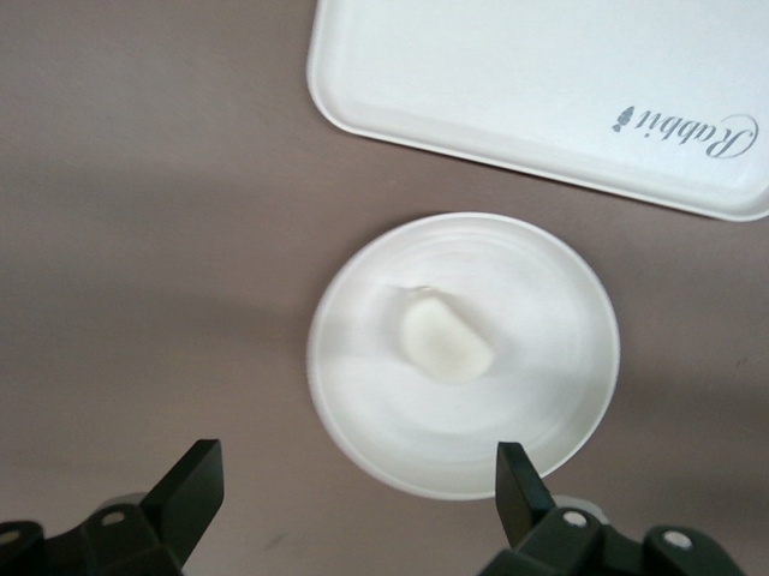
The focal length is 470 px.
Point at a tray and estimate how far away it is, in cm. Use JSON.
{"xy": [637, 101], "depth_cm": 28.1}
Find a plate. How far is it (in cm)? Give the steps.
Position in the image: (519, 293)
Edges: (317, 412), (607, 296)
Apparent size = sqrt((607 - 317)**2 + (412 - 296)**2) = 312 px
True size ~ 20.3 cm
Distance = focal length * true size / apparent size = 470 * 20.3 / 312 = 30.6 cm
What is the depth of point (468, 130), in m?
0.29
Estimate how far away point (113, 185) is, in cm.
30.9
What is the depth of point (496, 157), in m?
0.29
